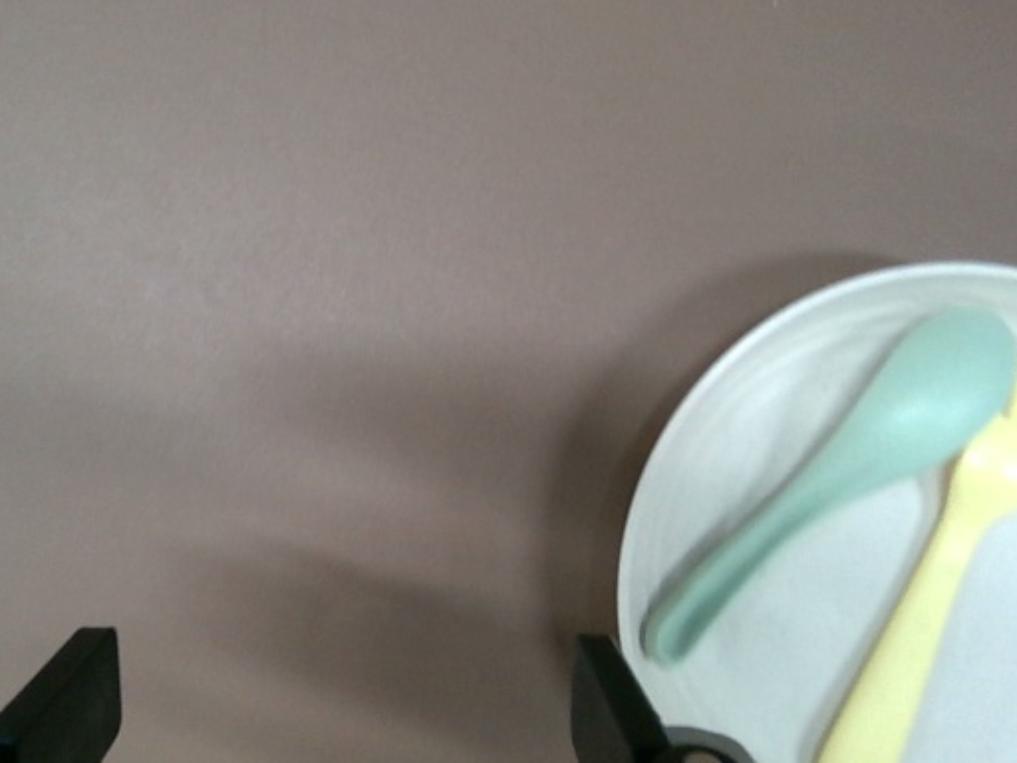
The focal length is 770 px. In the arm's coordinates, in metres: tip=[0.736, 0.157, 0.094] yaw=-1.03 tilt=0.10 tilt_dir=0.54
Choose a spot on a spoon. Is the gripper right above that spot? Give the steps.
Spoon: at (948, 376)
Spot straight below the gripper: (366, 572)
Offset right in the image ~ 0.181 m
Offset up in the image ~ 0.061 m
Image right, in the arm's axes = (cos(yaw), sin(yaw)) = (cos(-1.03), sin(-1.03)) = (0.515, -0.857)
Image up, in the arm's axes = (-sin(yaw), cos(yaw)) = (0.857, 0.515)
Move = offset right * image right + offset up * image up = 0.181 * (0.515, -0.857) + 0.061 * (0.857, 0.515) = (0.145, -0.124) m
Target = tip + move = (0.736, 0.157) + (0.145, -0.124) = (0.881, 0.033) m
Distance to move = sqrt(0.145**2 + (-0.124)**2) = 0.191 m
Lined up (within 0.02 m)? 0.191 >= 0.02, so no
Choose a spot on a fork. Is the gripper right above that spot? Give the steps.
Fork: at (872, 726)
Spot straight below the gripper: (366, 572)
Offset right in the image ~ 0.167 m
Offset up in the image ~ -0.054 m
Image right, in the arm's axes = (cos(yaw), sin(yaw)) = (cos(-1.03), sin(-1.03)) = (0.515, -0.857)
Image up, in the arm's axes = (-sin(yaw), cos(yaw)) = (0.857, 0.515)
Move = offset right * image right + offset up * image up = 0.167 * (0.515, -0.857) + (-0.054) * (0.857, 0.515) = (0.040, -0.171) m
Target = tip + move = (0.736, 0.157) + (0.040, -0.171) = (0.776, -0.014) m
Distance to move = sqrt(0.040**2 + (-0.171)**2) = 0.176 m
Lined up (within 0.02 m)? 0.176 >= 0.02, so no
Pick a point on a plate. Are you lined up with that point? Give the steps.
Plate: at (767, 676)
Spot straight below the gripper: (366, 572)
Offset right in the image ~ 0.136 m
Offset up in the image ~ -0.038 m
Image right, in the arm's axes = (cos(yaw), sin(yaw)) = (cos(-1.03), sin(-1.03)) = (0.515, -0.857)
Image up, in the arm's axes = (-sin(yaw), cos(yaw)) = (0.857, 0.515)
Move = offset right * image right + offset up * image up = 0.136 * (0.515, -0.857) + (-0.038) * (0.857, 0.515) = (0.037, -0.136) m
Target = tip + move = (0.736, 0.157) + (0.037, -0.136) = (0.773, 0.021) m
Distance to move = sqrt(0.037**2 + (-0.136)**2) = 0.141 m
Lined up (within 0.02 m)? 0.141 >= 0.02, so no
